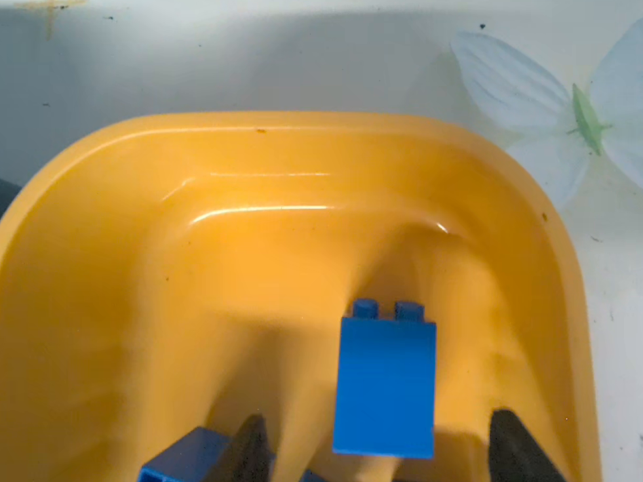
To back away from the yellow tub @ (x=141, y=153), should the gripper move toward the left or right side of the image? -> Right.
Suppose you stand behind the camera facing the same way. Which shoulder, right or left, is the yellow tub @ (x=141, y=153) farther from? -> Right.
